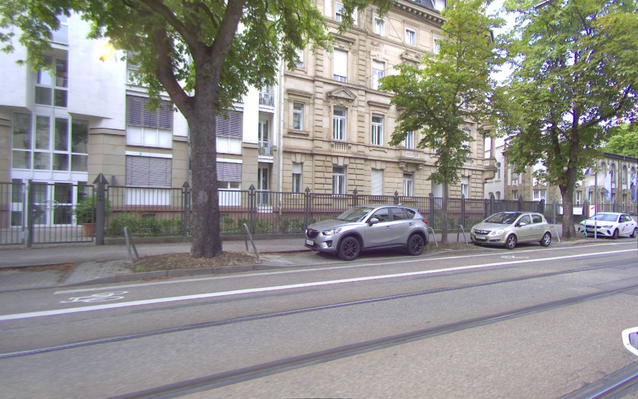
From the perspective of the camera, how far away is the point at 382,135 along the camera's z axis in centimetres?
2414

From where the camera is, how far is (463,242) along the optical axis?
44.7 feet

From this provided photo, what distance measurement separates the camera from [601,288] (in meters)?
6.15

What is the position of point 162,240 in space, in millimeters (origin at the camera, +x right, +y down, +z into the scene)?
(-5804, 1343, 11922)

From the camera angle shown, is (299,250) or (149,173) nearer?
(299,250)

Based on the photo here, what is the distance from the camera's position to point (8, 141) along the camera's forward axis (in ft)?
48.7

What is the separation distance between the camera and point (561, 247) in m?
12.9

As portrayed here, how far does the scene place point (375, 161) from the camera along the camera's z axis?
77.9ft

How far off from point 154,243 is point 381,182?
1663 centimetres

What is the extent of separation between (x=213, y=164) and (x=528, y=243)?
13845 millimetres

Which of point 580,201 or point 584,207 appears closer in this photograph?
point 584,207

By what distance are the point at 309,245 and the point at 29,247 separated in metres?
8.72

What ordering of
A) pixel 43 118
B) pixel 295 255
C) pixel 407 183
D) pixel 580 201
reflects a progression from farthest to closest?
pixel 580 201, pixel 407 183, pixel 43 118, pixel 295 255

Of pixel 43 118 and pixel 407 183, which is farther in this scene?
pixel 407 183

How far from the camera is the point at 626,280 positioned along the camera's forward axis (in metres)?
6.93

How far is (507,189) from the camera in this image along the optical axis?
128 ft

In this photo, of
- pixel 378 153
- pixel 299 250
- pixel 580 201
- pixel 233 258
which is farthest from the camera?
pixel 580 201

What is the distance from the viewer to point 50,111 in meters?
15.6

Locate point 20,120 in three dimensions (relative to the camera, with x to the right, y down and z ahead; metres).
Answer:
(-14.73, -3.85, 16.03)

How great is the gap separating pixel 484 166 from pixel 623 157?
28.2 meters

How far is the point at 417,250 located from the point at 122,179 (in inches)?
573

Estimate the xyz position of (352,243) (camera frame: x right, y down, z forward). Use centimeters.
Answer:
(94, 121, 999)

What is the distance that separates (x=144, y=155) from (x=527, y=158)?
2282cm
